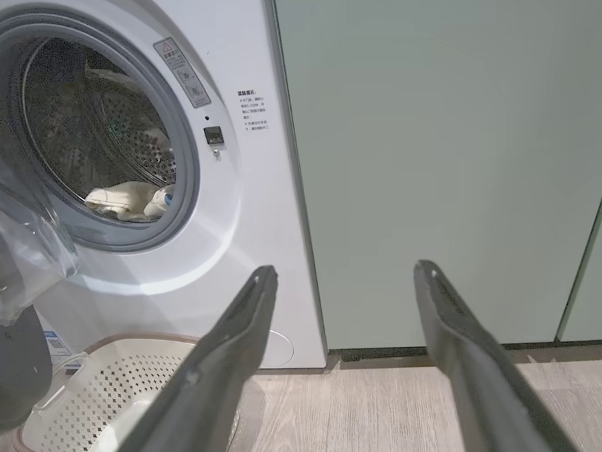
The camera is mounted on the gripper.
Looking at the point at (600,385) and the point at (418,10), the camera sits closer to the point at (418,10).
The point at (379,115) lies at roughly 41 cm from the camera.
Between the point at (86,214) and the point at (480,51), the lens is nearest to the point at (480,51).
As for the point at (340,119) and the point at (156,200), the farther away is the point at (156,200).
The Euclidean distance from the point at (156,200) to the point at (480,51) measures 55 cm.
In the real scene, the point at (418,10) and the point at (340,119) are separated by 14 cm, point to point.
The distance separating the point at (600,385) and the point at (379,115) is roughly 65 cm.
